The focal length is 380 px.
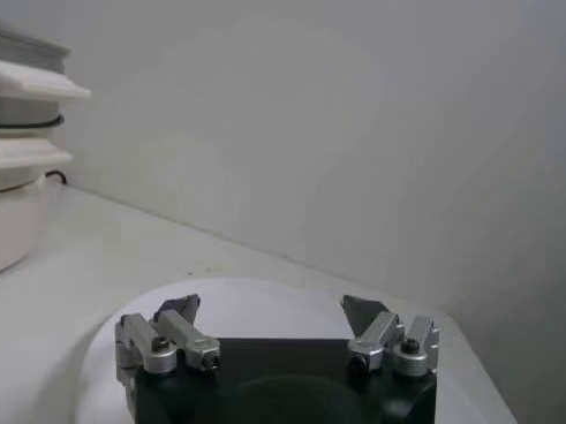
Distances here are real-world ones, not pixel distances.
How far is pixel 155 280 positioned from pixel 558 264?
1.773 ft

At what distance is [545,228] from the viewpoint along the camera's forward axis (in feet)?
1.76

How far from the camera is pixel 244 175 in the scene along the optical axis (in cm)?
57.9

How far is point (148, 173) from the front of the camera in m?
0.60

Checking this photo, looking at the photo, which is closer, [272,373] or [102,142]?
[272,373]

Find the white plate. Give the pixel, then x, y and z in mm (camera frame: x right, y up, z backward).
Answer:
(239, 288), at (-49, -85, -416)

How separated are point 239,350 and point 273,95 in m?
0.45

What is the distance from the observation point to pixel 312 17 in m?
0.52

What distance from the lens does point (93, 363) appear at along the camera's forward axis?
25.5 cm

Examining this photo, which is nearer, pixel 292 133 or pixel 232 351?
pixel 232 351

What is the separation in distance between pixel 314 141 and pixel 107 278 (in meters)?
0.33

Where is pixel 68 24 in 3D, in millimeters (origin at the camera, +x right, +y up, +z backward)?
(-341, 298, -572)

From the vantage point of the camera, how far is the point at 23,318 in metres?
0.31

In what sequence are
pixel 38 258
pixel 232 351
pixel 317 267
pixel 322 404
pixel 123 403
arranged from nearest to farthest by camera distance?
pixel 322 404, pixel 232 351, pixel 123 403, pixel 38 258, pixel 317 267

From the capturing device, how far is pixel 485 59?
0.49 meters

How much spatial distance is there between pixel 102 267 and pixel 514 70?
557 millimetres

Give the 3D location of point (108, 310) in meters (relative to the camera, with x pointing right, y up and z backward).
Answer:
(-0.168, -0.095, -0.351)

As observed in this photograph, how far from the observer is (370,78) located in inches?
20.44
